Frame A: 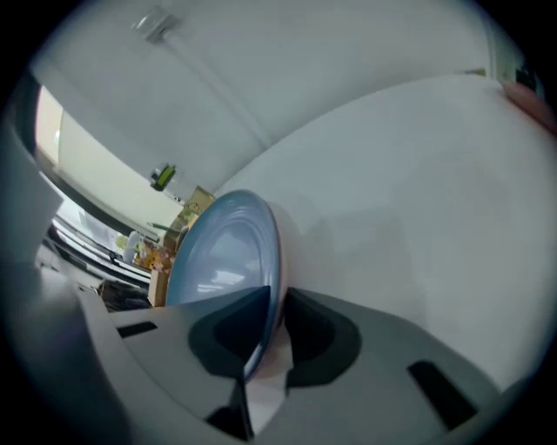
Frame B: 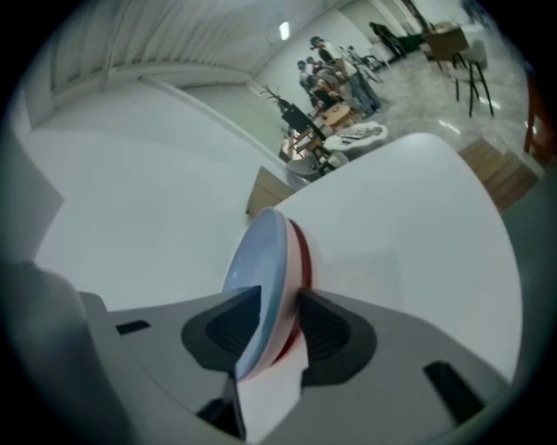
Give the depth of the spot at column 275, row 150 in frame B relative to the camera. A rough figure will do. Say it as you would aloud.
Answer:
One thousand eight hundred fifty-nine millimetres
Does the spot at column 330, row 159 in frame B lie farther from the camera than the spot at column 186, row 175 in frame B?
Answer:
Yep
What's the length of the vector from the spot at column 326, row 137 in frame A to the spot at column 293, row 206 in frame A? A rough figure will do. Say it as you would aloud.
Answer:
One hundred fifty-six millimetres
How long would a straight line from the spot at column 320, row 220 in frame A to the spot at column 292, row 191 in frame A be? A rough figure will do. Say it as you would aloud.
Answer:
Seventy-three millimetres
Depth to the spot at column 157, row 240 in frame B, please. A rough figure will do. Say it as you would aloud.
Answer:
Four hundred twenty-six millimetres
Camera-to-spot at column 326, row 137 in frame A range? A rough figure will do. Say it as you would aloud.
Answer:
Two hundred thirteen millimetres
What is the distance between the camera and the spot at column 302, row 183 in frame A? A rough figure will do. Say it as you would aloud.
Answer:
One hundred ninety-five millimetres
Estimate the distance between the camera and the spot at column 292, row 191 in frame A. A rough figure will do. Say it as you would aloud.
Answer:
Two hundred one millimetres
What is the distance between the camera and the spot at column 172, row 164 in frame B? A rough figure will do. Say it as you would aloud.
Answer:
Five hundred seventy-nine millimetres
